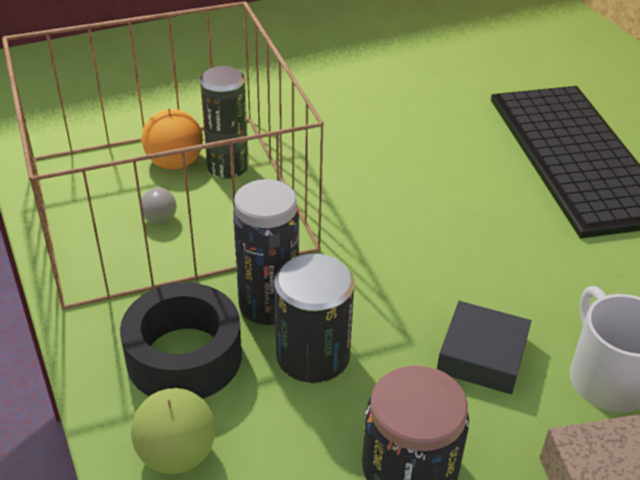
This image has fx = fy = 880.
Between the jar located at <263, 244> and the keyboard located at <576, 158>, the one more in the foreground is the jar.
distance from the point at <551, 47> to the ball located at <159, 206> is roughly 27.6 in
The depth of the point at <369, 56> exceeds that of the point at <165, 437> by 23.5 in.
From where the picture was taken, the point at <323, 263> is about 32.5 in away.
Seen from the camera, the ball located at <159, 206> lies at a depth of 39.4 in.
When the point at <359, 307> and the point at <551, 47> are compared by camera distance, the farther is the point at <551, 47>.
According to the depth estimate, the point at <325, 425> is 32.3 in from the camera.
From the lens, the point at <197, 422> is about 29.5 in away.
